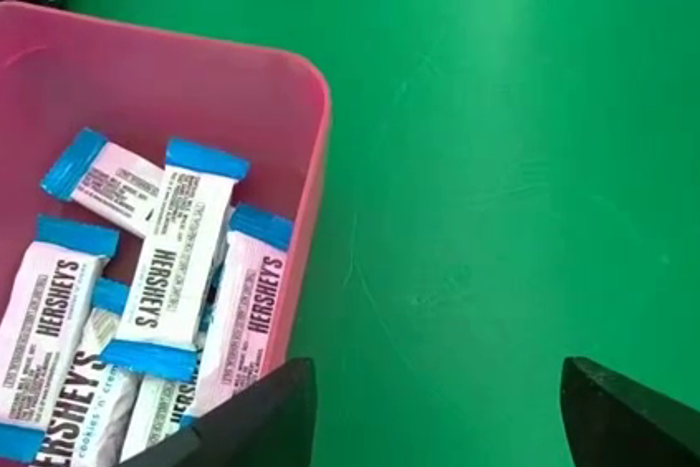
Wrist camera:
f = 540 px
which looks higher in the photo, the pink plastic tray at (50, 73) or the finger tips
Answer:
the pink plastic tray at (50, 73)
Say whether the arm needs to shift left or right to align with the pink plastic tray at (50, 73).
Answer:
left
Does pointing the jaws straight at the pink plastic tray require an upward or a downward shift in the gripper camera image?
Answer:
up
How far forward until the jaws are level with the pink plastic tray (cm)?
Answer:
11.9
